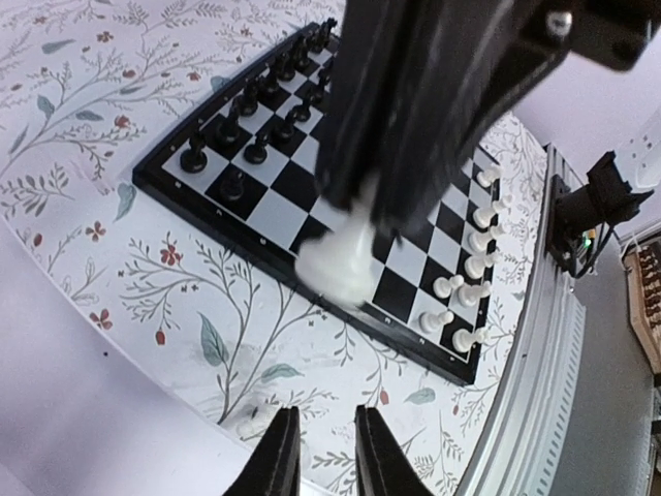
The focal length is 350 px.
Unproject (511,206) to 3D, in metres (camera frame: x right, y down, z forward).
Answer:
(0.230, -0.046, 0.398)

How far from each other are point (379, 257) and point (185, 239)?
131 mm

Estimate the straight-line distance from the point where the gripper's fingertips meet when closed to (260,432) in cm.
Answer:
11.0

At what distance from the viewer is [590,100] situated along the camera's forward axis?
498 millimetres

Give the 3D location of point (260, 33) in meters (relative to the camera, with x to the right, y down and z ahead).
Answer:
(-0.070, -0.219, 0.320)

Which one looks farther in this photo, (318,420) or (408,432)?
(408,432)

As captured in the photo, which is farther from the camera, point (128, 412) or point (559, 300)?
point (559, 300)

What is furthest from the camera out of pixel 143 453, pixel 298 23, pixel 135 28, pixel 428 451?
pixel 298 23

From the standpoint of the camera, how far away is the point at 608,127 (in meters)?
0.512

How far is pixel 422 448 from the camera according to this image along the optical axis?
0.217 metres

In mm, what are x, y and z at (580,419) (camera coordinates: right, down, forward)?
(304, 211, 311)

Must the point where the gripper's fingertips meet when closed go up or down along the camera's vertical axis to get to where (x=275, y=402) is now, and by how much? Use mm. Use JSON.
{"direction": "down", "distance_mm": 41}

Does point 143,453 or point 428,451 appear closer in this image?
point 143,453

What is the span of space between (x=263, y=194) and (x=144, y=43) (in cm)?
19.1

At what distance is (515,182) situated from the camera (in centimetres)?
43.2

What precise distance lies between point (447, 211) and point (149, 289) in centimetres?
24.8

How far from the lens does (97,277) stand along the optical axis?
172 mm

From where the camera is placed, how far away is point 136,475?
0.138 m

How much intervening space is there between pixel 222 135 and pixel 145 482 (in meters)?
0.215

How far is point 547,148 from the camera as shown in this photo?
580 millimetres

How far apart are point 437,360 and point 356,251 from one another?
0.208 meters

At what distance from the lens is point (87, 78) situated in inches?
8.38

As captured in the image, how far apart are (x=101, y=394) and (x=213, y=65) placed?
26.8cm

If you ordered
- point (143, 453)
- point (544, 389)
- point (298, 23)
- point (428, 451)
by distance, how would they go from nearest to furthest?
point (143, 453) → point (428, 451) → point (544, 389) → point (298, 23)

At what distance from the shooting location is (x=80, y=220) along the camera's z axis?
178 mm

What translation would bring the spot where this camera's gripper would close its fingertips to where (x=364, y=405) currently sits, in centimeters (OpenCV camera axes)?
(2.4, 5.4, 11.9)

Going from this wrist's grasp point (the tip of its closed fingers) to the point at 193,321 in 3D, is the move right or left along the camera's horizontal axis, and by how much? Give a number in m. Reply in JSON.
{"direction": "left", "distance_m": 0.077}
